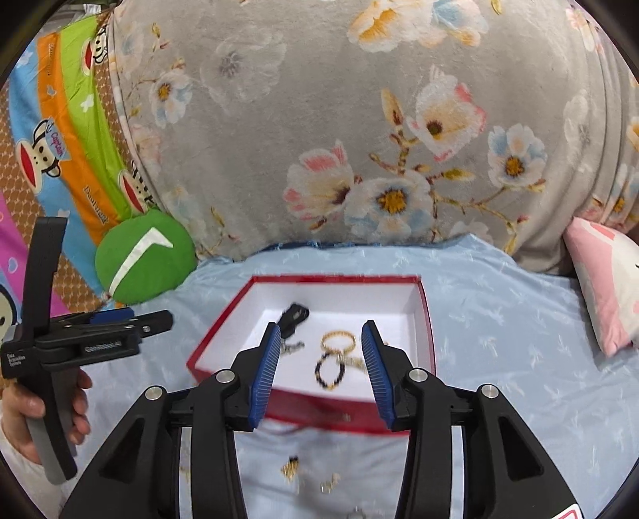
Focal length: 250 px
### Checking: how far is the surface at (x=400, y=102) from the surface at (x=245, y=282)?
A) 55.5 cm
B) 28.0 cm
A)

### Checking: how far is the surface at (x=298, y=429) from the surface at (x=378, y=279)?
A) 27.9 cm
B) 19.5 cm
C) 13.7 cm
A)

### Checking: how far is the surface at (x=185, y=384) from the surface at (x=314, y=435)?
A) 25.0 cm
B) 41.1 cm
A)

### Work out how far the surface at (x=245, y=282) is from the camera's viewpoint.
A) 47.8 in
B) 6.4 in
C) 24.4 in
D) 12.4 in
C)

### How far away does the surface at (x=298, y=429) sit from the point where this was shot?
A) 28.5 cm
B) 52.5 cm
A)

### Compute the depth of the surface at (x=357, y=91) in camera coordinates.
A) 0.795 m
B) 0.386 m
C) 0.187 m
B)

